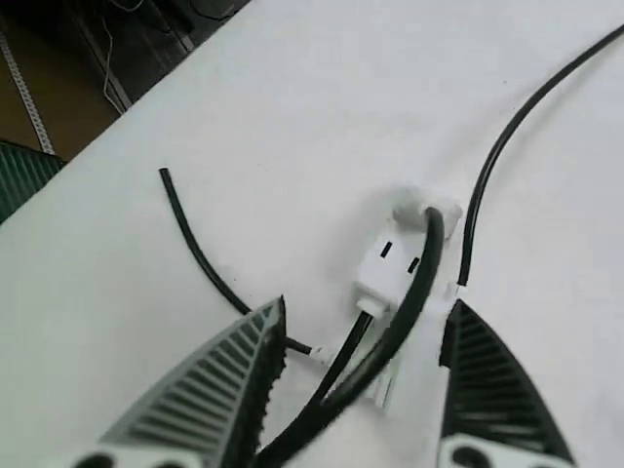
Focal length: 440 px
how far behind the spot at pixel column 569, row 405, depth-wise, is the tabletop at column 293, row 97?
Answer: 38 mm
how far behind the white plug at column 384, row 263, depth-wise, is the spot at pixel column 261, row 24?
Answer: 32 mm
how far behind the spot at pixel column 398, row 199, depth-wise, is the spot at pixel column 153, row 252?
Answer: 39 mm
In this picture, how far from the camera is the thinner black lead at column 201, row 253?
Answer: 213 mm
